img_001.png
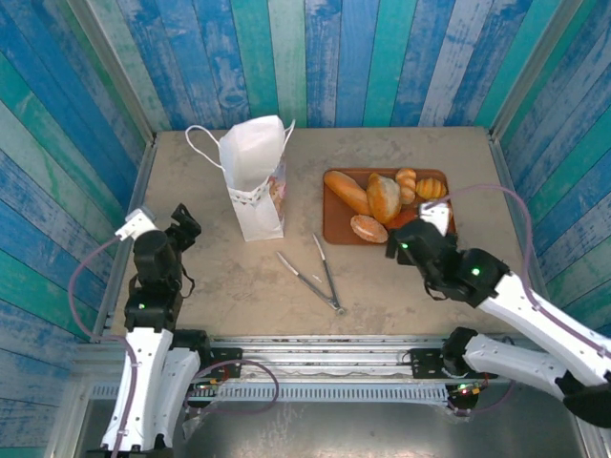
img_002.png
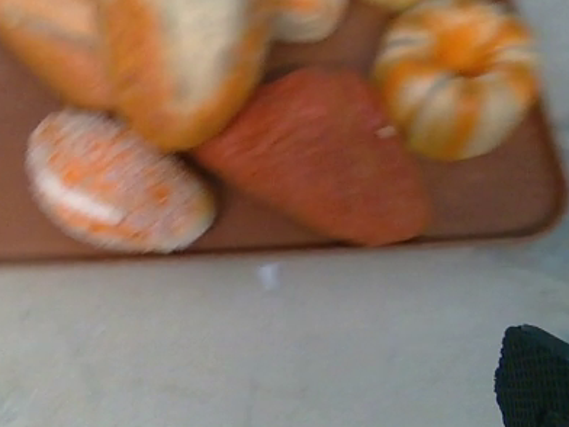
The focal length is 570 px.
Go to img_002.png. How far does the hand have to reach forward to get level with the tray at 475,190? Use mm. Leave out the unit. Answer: 208
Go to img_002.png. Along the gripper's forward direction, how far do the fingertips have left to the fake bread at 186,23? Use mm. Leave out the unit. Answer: 200
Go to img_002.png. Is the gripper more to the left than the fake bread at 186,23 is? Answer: No.
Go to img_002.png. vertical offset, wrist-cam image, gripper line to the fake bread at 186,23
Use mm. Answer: 7 up
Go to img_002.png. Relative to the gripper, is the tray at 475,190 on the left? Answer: No.
